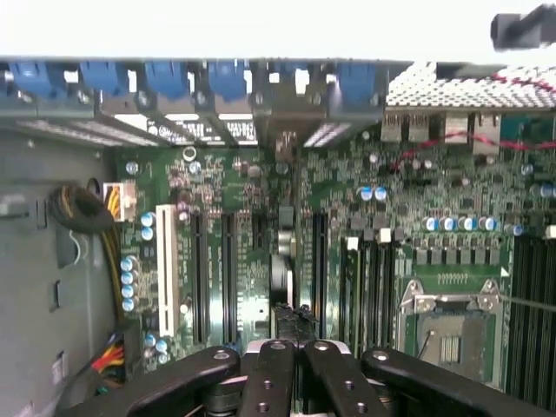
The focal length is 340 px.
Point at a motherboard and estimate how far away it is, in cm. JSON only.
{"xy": [406, 221], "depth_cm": 23.6}
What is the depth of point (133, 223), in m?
0.23
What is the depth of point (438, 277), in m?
0.24
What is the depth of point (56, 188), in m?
0.17
